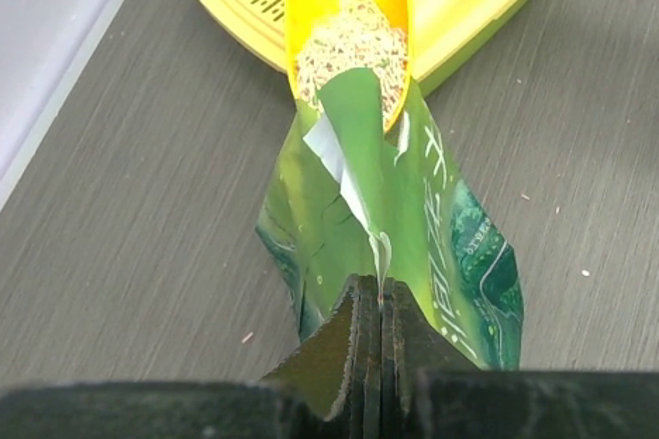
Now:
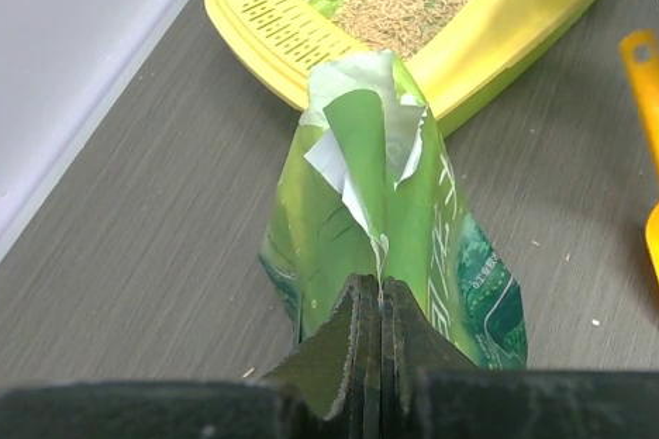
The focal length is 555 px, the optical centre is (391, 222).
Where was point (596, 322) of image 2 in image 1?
[586, 273]
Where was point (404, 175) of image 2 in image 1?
[401, 150]
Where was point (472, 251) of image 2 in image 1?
[465, 217]
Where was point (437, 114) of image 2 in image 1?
[425, 72]
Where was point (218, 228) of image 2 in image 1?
[206, 194]
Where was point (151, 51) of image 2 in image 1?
[118, 7]
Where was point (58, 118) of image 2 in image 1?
[27, 85]
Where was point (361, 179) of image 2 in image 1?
[358, 172]
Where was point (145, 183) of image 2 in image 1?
[126, 150]
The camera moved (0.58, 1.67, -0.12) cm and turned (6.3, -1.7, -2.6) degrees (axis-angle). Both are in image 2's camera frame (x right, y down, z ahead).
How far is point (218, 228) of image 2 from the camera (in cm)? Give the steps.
In image 1: (206, 194)
Lens distortion: small
Without the rotation = (206, 194) rotated by (-6.3, 1.7, 2.6) degrees = (224, 247)
Disparity in y = 247 - 228 = 19 px
Pixels from centre = 247 - 222 = 25 px
Depth = (focal length · move down - pixels from centre · move ahead) / disparity = (555 · 1.67 - 25 · (-0.12)) / 19 = (926.85 - (-3)) / 19 = 929.85 / 19 = 48.9 cm
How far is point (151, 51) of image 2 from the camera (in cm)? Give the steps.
In image 1: (118, 7)
Lens distortion: small
Without the rotation = (118, 7) rotated by (-6.3, 1.7, 2.6) degrees = (156, 66)
Disparity in y = 66 - 51 = 15 px
Pixels from centre = 66 - 222 = -156 px
Depth = (focal length · move down - pixels from centre · move ahead) / disparity = (555 · 1.67 - (-156) · (-0.12)) / 15 = (926.85 - 18.72) / 15 = 908.13 / 15 = 60.5 cm
